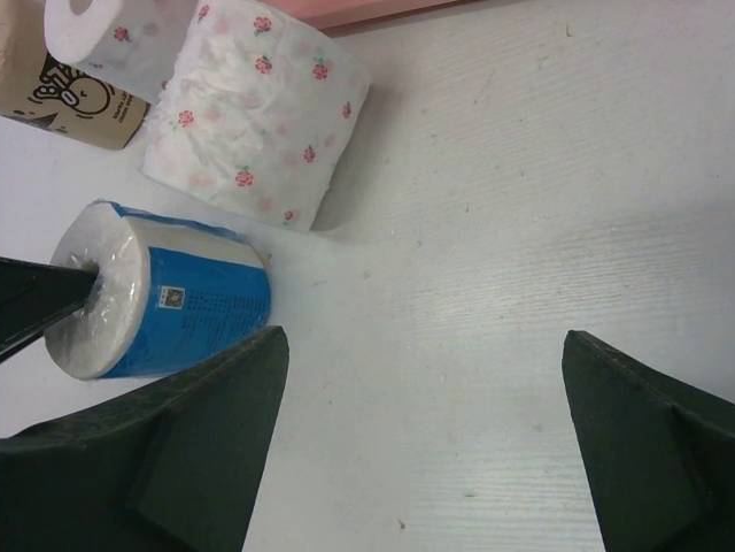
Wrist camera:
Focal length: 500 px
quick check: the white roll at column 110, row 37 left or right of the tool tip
left
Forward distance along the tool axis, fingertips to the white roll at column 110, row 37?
24.7 centimeters
